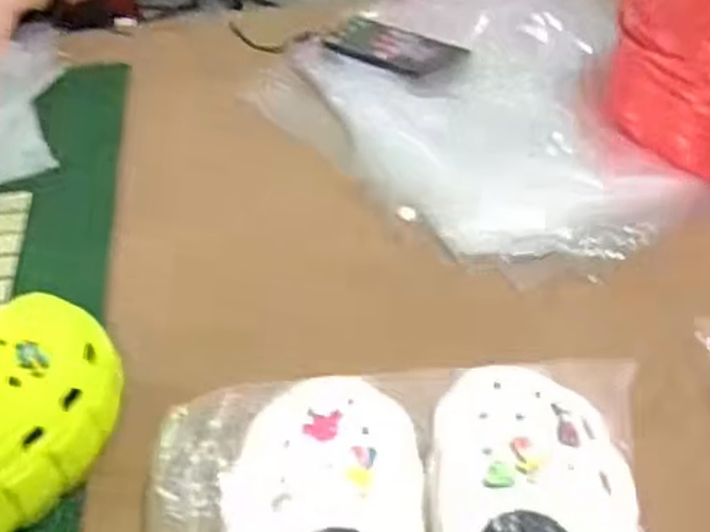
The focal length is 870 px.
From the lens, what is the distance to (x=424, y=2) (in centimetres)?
97.3

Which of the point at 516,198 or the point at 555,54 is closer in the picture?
the point at 516,198

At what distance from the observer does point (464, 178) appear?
29.99 inches

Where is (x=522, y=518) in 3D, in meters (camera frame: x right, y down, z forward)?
(0.084, 0.127, 0.435)

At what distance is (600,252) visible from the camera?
0.707 m

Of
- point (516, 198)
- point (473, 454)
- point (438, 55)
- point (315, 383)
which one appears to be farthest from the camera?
point (438, 55)

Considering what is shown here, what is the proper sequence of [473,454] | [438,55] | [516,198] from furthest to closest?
[438,55]
[516,198]
[473,454]

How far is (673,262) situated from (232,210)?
38.8cm

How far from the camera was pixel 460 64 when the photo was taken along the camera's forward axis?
88.2 cm

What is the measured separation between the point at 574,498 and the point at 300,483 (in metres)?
0.152

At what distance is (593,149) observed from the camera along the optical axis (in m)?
0.778

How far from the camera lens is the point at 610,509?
0.485m

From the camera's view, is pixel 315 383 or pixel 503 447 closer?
pixel 503 447

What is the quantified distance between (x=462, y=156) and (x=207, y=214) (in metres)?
0.237

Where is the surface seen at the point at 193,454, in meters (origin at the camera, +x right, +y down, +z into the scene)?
(-0.098, 0.114, 0.529)

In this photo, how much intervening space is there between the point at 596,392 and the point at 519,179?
234 mm

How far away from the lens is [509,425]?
1.672 feet

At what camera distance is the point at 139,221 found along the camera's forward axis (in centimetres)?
77.8

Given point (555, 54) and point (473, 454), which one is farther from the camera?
point (555, 54)

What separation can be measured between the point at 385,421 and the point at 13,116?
519 millimetres

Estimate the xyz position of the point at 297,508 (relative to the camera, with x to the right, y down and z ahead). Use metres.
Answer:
(-0.031, 0.131, 0.470)

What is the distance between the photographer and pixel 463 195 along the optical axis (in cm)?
75.1
